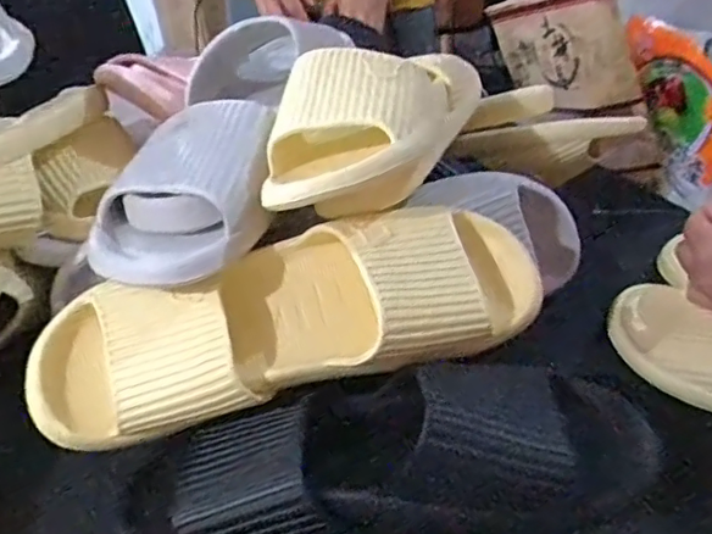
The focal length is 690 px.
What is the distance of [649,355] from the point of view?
0.481m

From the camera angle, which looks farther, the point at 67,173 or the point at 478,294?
the point at 67,173

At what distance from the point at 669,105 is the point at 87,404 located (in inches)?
24.86

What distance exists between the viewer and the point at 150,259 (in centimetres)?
42.3

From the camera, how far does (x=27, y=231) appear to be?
0.511m

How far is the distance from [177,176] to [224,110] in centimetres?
6.2

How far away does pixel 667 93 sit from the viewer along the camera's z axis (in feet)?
2.351

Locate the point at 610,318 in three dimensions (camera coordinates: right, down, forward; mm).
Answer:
(199, 41, 532)

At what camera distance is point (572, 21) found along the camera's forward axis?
714 mm

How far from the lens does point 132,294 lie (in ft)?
1.413

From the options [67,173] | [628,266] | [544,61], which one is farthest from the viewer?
[544,61]

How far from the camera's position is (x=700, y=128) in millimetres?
680

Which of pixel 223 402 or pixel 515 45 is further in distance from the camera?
pixel 515 45

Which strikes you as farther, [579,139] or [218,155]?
[579,139]

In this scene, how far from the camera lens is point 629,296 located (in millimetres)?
539

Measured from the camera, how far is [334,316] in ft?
1.460

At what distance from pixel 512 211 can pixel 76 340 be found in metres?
0.318

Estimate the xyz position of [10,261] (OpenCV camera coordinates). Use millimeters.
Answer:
(-259, -4, 532)

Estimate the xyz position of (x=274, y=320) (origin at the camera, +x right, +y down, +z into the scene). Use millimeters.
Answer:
(-51, 34, 441)

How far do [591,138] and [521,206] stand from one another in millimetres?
124

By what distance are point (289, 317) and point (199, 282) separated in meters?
0.063

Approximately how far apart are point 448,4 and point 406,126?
60.78 inches

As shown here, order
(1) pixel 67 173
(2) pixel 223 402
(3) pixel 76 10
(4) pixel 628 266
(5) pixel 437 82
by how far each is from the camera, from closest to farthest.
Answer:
1. (2) pixel 223 402
2. (5) pixel 437 82
3. (1) pixel 67 173
4. (4) pixel 628 266
5. (3) pixel 76 10
